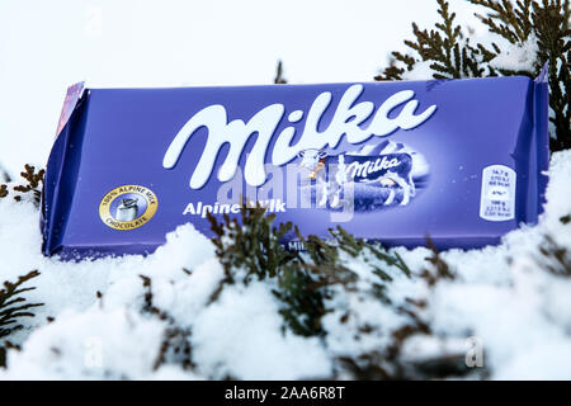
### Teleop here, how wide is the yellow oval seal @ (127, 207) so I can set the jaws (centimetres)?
2.2 centimetres

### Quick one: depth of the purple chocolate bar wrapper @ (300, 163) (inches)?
11.2 inches

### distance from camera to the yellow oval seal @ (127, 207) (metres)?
0.279 metres

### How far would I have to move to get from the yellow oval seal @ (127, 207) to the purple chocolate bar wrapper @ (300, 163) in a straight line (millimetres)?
66 millimetres

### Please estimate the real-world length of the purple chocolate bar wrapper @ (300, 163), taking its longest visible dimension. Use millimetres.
185 millimetres

